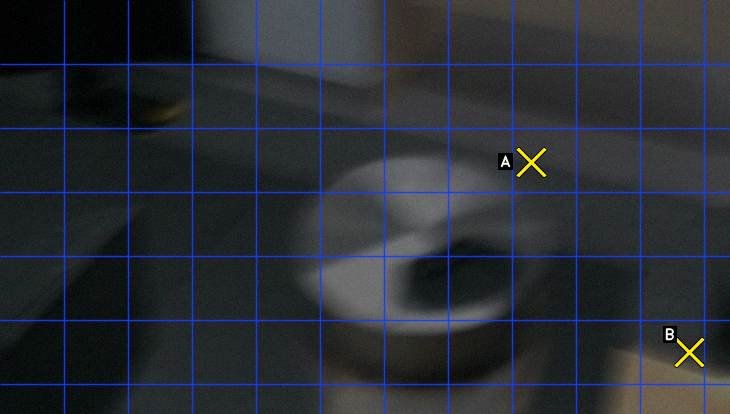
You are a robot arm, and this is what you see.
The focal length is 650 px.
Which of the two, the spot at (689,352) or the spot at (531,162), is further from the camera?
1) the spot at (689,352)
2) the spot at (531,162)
2
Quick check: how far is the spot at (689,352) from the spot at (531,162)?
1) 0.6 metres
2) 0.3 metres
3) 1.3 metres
1
